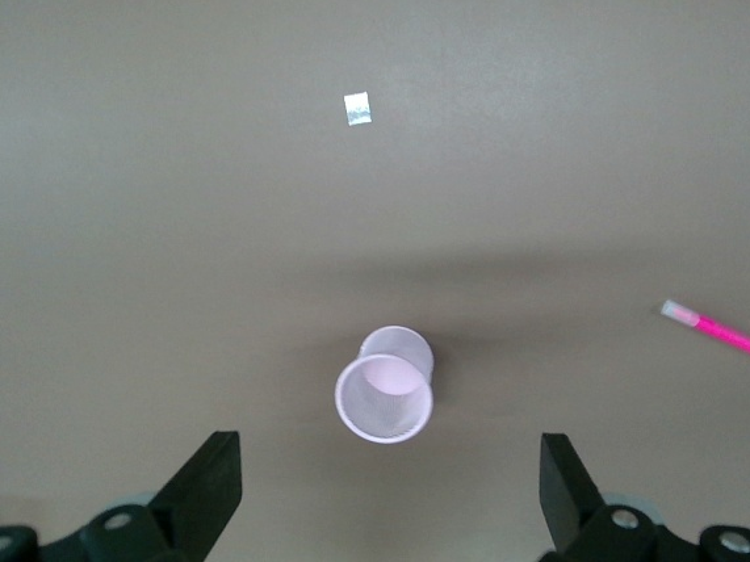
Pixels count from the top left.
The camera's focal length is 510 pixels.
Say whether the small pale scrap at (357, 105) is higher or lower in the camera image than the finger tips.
In the camera image, the small pale scrap at (357, 105) appears higher than the finger tips.
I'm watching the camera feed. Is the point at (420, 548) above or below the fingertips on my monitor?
In the image, the point at (420, 548) is below the fingertips.
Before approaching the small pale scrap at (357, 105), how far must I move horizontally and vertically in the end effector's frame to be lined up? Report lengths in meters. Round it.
The gripper should go 0.06 m left and 0.18 m up.
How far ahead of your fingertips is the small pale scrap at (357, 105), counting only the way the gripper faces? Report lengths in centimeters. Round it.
Close to 38 cm.
